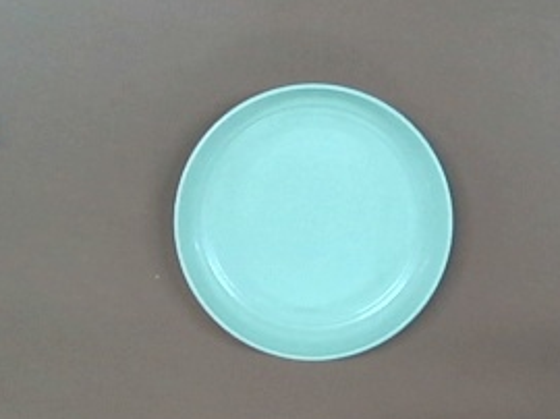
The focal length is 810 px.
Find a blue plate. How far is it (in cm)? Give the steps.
Pixel: (316, 198)
Opposite edges: (175, 222), (451, 222)
Span in the image = 451 - 175 = 276 px
Physical span ≈ 19.8 cm
Distance from the camera = focal length × physical span / span in the image = 810 × 19.8 / 276 = 58.1 cm
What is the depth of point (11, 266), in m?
0.60
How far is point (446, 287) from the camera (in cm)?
60.6
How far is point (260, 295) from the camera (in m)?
0.60
